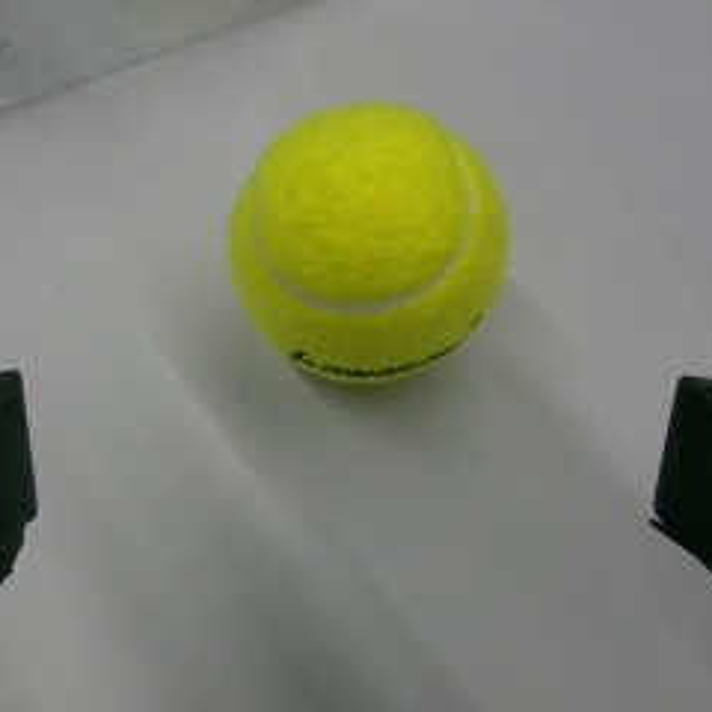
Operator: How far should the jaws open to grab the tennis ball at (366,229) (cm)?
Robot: 6.0 cm
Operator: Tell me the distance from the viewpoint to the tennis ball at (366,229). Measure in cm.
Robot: 12.7 cm
